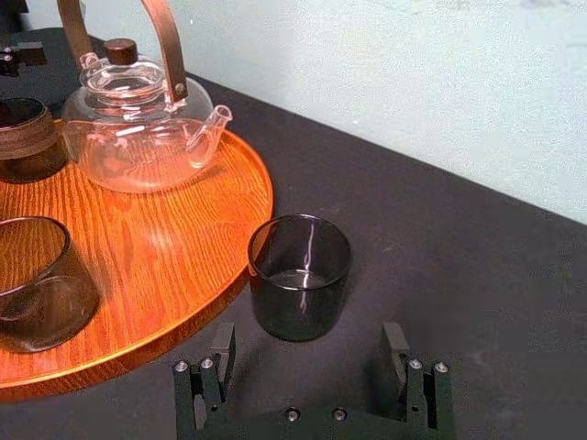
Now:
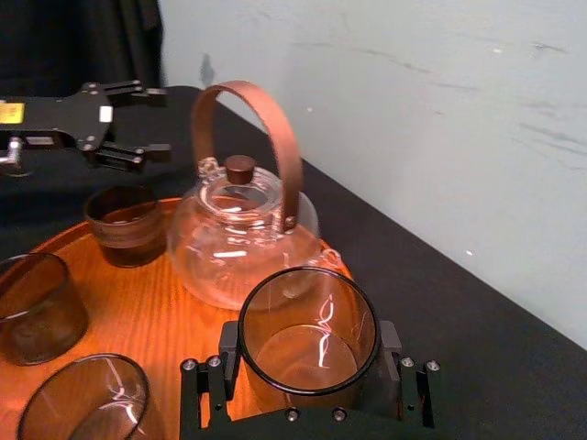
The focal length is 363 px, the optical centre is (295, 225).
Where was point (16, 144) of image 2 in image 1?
out of view
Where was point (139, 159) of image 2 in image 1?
[10, 57]
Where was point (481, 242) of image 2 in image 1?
[362, 106]
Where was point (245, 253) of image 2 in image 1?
[143, 127]
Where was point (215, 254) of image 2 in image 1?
[114, 133]
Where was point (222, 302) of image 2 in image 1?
[133, 186]
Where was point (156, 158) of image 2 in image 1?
[30, 62]
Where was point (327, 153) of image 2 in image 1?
[218, 63]
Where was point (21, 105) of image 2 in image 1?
out of view
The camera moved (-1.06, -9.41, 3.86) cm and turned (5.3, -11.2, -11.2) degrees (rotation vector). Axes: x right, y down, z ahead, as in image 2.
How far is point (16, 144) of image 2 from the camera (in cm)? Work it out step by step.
In image 1: out of view, so can't triangulate
Depth by eye ≈ 31.3 cm
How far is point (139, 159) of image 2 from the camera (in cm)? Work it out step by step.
In image 1: (10, 57)
Lens distortion: small
With the camera's turn undone = (10, 57) rotated by (-5.3, 11.2, 11.2) degrees = (146, 74)
Shift in y = 74 − 159 = -85 px
Pixels from centre = 74 − 225 = -151 px
Depth = (focal length × move down − pixels from centre × move ahead) / shift = (363 × (-9.41) − (-151) × 3.86) / (-85) = (-3415.83 − (-582.86)) / (-85) = -2832.97 / (-85) = 33.3 cm
